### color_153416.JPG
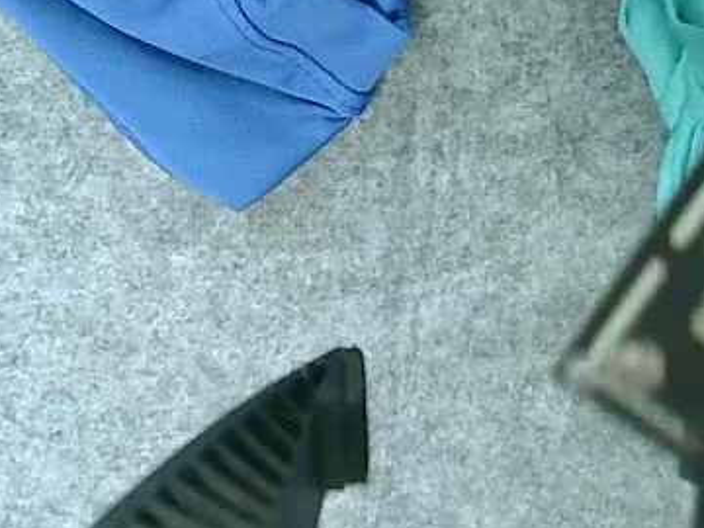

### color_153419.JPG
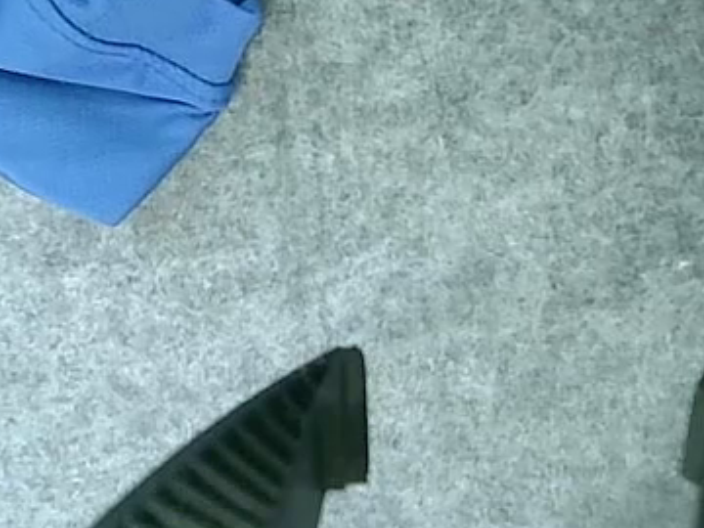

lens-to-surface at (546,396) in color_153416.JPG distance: 22.5 centimeters
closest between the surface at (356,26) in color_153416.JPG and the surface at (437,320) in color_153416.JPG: The surface at (356,26) in color_153416.JPG
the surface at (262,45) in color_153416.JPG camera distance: 19.2 centimeters
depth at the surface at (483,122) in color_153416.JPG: 21.0 centimeters
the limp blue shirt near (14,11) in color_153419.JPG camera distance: 17.5 centimeters
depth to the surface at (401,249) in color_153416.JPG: 22.0 centimeters
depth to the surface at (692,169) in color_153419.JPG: 19.8 centimeters
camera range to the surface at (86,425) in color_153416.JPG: 24.1 centimeters
